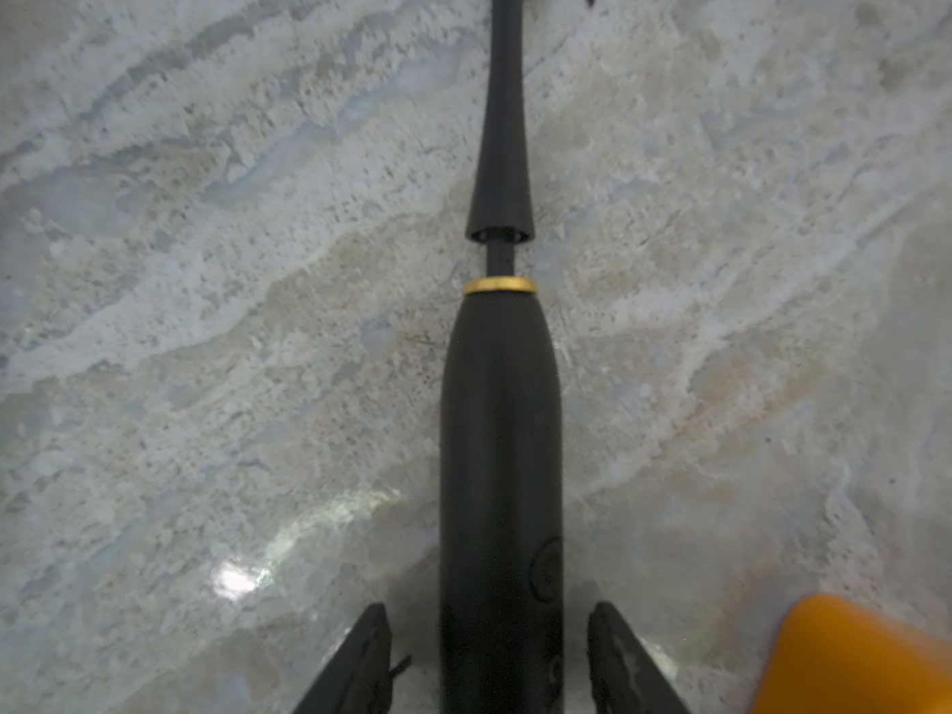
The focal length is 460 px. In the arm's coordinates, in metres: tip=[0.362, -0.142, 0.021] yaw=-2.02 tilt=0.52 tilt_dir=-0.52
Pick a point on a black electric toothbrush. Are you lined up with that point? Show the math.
Black electric toothbrush: at (499, 480)
Spot straight below the gripper: (492, 620)
Gap right in the image: about 0.001 m
Gap up in the image: about 0.030 m
Image right, in the arm's axes = (cos(yaw), sin(yaw)) = (cos(-2.02), sin(-2.02)) = (-0.434, -0.901)
Image up, in the arm's axes = (-sin(yaw), cos(yaw)) = (0.901, -0.434)
Move = gap right * image right + gap up * image up = 0.001 * (-0.434, -0.901) + 0.030 * (0.901, -0.434) = (0.027, -0.014) m
New position = tip + move = (0.362, -0.142) + (0.027, -0.014) = (0.389, -0.156) m
Length of the move = sqrt(0.027^2 + (-0.014)^2) = 0.030 m
Lined up (within 0.02 m)? 0.030 >= 0.02, so no
